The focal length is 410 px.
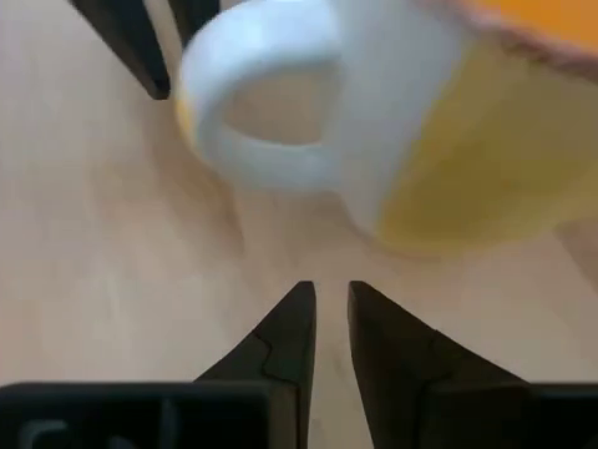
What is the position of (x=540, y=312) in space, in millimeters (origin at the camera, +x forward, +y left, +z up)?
(144, -87, -32)

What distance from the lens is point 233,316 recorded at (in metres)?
0.137

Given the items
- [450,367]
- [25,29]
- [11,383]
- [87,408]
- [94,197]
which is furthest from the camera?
[25,29]

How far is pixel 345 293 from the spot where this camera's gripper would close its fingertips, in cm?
3.4

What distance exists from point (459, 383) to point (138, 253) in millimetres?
118

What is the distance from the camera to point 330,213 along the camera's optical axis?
0.154 meters

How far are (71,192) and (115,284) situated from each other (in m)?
0.042

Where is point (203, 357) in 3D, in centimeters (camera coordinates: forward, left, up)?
(13.1, 3.1, -4.3)

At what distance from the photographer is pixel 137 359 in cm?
12.9

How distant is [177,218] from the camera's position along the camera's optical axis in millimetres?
149

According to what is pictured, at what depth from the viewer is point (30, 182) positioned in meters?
0.152

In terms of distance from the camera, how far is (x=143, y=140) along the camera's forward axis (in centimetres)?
16.2

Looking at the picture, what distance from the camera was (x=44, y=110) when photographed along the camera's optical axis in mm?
166

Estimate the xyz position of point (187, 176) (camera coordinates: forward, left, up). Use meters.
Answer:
(0.157, 0.043, 0.019)

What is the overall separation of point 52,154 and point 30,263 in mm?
45

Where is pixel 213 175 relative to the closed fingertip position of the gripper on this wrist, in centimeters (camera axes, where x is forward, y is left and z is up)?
(4.9, 4.4, 3.8)

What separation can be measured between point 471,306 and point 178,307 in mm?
102

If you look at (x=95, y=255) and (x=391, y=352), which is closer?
(x=391, y=352)

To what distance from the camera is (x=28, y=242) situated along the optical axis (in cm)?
14.3

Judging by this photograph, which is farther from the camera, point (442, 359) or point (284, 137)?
point (284, 137)

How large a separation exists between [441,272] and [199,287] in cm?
8.7

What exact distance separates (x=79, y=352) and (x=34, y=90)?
113 mm

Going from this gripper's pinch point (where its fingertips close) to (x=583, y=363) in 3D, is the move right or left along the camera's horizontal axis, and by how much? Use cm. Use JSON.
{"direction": "right", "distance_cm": 8.8}

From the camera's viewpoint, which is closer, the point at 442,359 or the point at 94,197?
the point at 442,359

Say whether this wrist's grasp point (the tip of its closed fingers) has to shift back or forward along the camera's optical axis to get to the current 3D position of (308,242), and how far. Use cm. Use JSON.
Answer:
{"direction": "forward", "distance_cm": 4.0}

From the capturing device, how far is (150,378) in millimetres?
127

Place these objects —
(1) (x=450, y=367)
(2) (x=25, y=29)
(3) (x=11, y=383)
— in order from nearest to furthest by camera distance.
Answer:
(1) (x=450, y=367), (3) (x=11, y=383), (2) (x=25, y=29)
